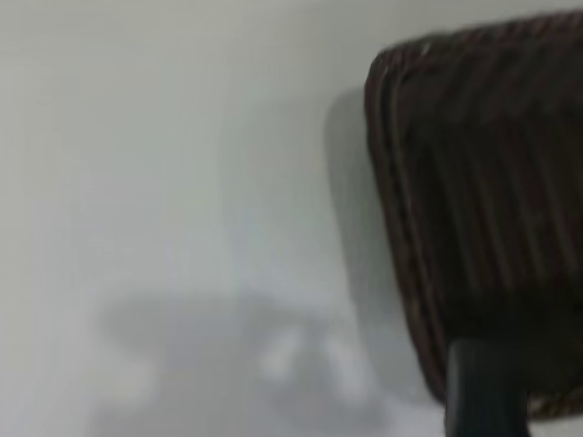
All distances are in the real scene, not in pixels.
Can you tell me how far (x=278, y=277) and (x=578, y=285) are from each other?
18.1cm

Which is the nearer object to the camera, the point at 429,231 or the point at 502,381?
the point at 502,381

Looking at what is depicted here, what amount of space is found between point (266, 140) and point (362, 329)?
0.128 metres

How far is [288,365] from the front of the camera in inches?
17.90

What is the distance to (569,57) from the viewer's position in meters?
0.419

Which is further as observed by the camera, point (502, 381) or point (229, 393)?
point (229, 393)

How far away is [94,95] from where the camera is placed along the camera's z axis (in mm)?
469

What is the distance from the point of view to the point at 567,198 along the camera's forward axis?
472 mm

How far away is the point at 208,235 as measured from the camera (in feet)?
1.516

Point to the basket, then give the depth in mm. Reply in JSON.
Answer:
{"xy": [551, 156], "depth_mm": 475}

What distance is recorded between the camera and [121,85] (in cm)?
47.1

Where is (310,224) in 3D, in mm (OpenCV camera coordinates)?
(11, 3, 468)

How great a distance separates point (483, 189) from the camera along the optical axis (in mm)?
468

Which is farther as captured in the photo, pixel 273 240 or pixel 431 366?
pixel 273 240

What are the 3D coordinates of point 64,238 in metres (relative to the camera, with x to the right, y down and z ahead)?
(-0.130, 0.011, 0.456)

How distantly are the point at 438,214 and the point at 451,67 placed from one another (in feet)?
0.316

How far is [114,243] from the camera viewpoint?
457mm

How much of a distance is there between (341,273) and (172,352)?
108 mm
